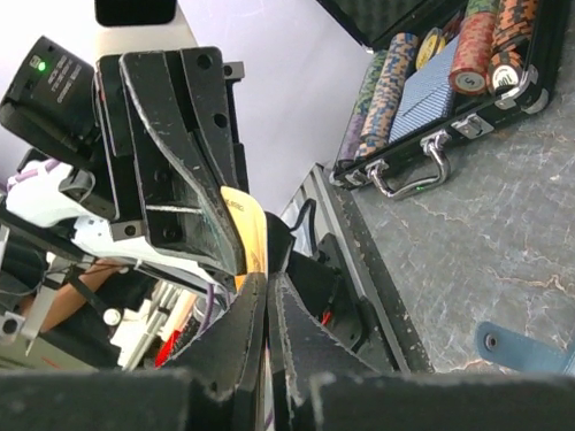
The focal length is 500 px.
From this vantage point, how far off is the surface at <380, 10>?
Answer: 66.0 cm
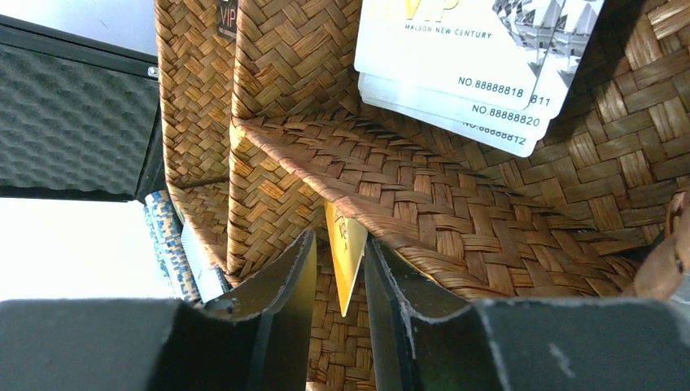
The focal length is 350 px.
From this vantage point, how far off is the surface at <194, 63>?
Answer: 24.1 cm
